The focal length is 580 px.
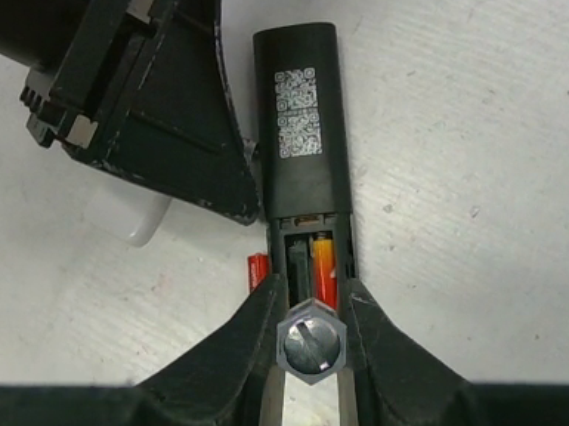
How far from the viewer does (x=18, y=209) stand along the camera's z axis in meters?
0.304

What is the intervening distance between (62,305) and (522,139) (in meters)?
0.230

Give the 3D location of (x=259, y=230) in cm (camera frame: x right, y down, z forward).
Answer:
(-1.1, 0.8, 27.2)

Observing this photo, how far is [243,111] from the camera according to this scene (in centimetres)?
28.4

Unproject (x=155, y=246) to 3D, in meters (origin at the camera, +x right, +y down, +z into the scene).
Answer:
(-0.061, 0.016, 0.283)

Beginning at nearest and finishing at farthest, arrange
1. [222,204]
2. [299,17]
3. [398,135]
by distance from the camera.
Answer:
[222,204] < [398,135] < [299,17]

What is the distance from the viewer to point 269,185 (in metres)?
0.261

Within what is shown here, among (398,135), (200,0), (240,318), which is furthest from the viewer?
(398,135)

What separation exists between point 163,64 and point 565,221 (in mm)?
176

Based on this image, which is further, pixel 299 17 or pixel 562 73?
pixel 299 17

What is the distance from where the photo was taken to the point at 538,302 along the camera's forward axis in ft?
0.785

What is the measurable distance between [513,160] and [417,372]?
0.629 feet

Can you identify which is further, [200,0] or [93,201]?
[93,201]

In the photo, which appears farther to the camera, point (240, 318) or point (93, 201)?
point (93, 201)

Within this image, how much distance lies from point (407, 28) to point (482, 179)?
0.080m

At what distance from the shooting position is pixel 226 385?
7.9 centimetres

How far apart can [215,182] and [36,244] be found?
118mm

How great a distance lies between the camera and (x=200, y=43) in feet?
0.705

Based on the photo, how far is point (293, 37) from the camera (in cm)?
26.7

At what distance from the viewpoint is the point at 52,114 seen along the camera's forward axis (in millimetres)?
185

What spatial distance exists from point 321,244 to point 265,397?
0.560 feet

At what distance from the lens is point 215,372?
85 mm

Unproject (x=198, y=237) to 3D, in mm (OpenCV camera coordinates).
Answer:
(-40, 12, 279)
